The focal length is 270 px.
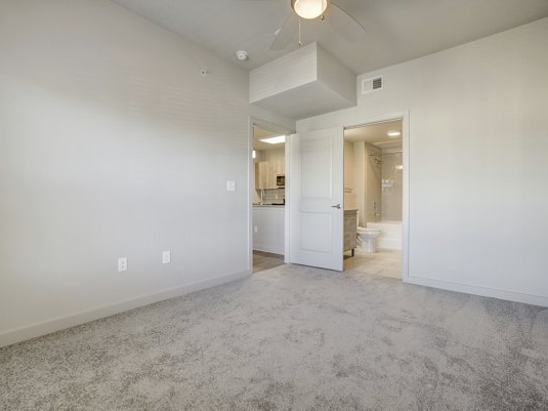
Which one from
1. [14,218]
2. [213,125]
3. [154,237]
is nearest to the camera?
[14,218]

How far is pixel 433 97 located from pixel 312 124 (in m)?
1.70

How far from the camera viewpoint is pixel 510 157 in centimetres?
273

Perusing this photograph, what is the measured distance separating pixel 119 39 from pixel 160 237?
1847mm

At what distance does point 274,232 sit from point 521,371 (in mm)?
4062

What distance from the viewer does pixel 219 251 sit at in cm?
338

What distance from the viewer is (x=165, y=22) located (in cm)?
269

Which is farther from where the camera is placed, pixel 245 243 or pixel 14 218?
pixel 245 243

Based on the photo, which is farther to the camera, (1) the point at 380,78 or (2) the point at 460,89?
(1) the point at 380,78

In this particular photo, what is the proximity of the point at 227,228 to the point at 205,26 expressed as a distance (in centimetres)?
219

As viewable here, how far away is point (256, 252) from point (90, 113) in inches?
148

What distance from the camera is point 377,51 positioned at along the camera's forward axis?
10.4 ft

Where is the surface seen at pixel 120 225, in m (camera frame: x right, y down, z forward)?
(-1.39, 0.19, 2.51)

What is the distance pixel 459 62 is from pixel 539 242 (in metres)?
2.05

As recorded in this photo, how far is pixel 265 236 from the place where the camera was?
18.0ft

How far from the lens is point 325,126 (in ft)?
13.7

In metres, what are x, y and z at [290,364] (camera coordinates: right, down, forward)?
(0.10, 0.98, 1.69)

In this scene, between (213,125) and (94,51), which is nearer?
(94,51)

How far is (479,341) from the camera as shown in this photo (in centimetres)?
195

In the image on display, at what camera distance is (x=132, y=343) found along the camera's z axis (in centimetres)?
195

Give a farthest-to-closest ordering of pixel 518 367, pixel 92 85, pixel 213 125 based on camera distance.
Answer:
pixel 213 125 > pixel 92 85 > pixel 518 367

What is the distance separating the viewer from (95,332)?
6.97ft

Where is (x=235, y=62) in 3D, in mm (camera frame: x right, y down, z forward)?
(-484, -1792, 3445)
